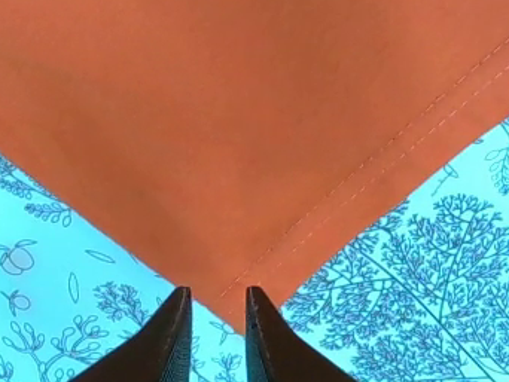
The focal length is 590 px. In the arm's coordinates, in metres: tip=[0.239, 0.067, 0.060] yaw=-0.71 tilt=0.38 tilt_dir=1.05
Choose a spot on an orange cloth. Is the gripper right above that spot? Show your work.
Orange cloth: at (229, 52)
Where the gripper would land: (229, 212)
Gap right in the image ≈ 0.000 m
Gap up in the image ≈ 0.050 m
Image right, in the arm's axes = (cos(yaw), sin(yaw)) = (cos(-0.71), sin(-0.71)) = (0.758, -0.652)
Image up, in the arm's axes = (-sin(yaw), cos(yaw)) = (0.652, 0.758)
Move = gap right · image right + gap up · image up = 0.000 · (0.758, -0.652) + 0.050 · (0.652, 0.758) = (0.033, 0.038) m
New position = tip + move = (0.239, 0.067) + (0.033, 0.038) = (0.272, 0.105) m
Length of the move = √(0.033² + 0.038²) = 0.050 m
Lined up (within 0.02 m)? 0.050 ≥ 0.02, so no
